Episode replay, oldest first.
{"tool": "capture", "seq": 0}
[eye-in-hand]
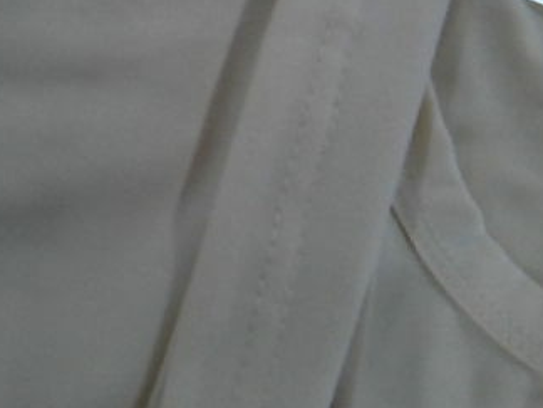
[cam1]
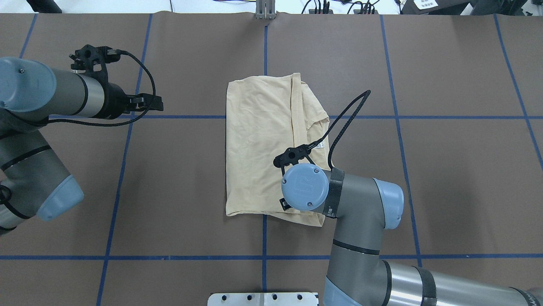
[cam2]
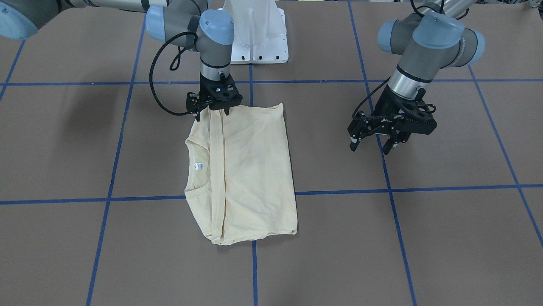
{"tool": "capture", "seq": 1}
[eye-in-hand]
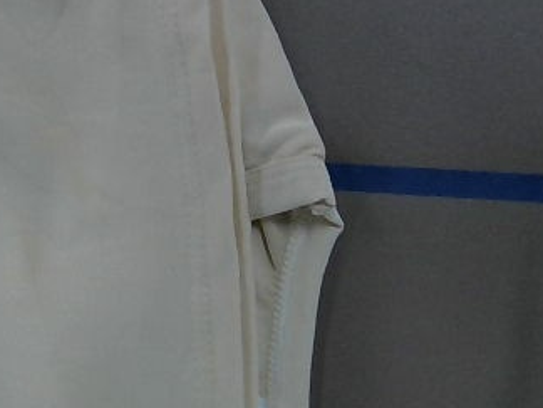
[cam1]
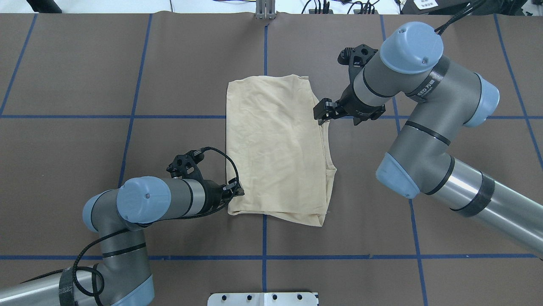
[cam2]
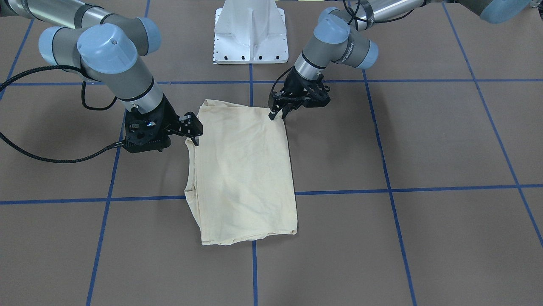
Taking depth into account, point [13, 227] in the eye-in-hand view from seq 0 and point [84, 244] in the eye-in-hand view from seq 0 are 0.6 inches apart.
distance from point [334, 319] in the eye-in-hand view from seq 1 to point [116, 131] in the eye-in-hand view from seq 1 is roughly 4.2 inches
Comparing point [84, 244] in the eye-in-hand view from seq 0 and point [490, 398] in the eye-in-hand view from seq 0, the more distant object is point [490, 398] in the eye-in-hand view from seq 0.
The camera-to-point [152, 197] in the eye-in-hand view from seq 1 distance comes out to 11.3 inches.
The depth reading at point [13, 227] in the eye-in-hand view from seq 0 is 6.0 inches.
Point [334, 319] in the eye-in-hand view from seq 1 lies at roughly 11.2 inches from the camera.
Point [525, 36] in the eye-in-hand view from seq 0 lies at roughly 7.6 inches from the camera.
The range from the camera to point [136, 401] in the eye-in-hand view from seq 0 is 6.3 inches.
